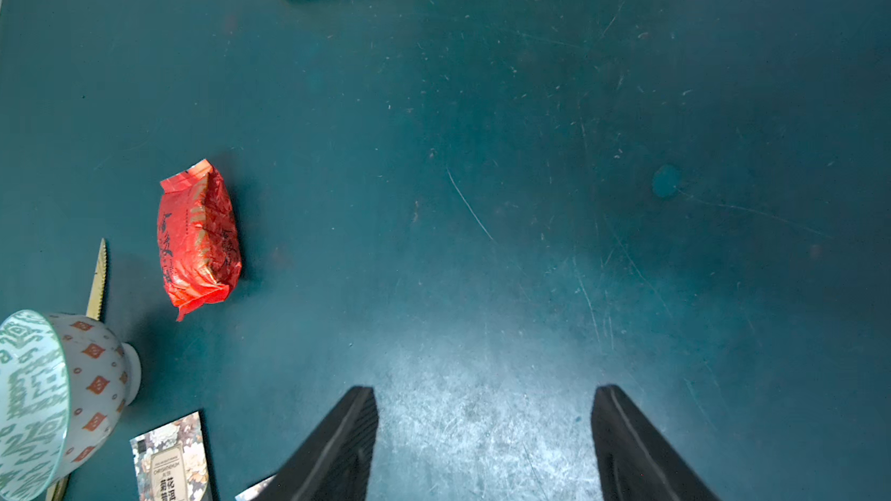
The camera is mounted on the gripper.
Rotate the picture 90 degrees clockwise: which edge, bottom or top, is the round patterned bowl at column 60, row 375 now closer to? -> Top.
Where should a text box go to avoid covering the red sachet at column 198, row 246, right or left? -> Right.
